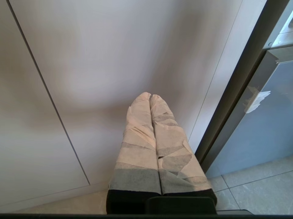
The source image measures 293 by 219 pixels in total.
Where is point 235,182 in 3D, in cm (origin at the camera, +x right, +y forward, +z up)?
(47.6, 109.7, -39.7)

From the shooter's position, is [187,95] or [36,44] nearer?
[36,44]

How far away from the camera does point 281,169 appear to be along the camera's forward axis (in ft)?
3.799

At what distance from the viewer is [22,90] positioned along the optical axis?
425 mm

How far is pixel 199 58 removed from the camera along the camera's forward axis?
53.0 cm

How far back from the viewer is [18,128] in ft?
1.646

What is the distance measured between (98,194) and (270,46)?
3.058 ft

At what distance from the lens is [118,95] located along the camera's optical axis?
535mm

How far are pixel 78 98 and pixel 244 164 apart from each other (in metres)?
0.965

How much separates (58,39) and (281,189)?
126.4cm

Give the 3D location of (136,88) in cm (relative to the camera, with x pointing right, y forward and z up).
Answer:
(-2.9, 53.7, 5.7)

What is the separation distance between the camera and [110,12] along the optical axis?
1.203 ft

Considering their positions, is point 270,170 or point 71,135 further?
point 270,170

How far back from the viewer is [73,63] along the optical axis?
0.420 meters

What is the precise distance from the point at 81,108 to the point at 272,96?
0.556m

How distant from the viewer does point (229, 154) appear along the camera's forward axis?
0.894 metres

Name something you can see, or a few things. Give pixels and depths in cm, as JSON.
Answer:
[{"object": "cabinet doors", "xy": [28, 91], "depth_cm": 43.1}]

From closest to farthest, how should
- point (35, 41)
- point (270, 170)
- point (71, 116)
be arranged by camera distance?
1. point (35, 41)
2. point (71, 116)
3. point (270, 170)
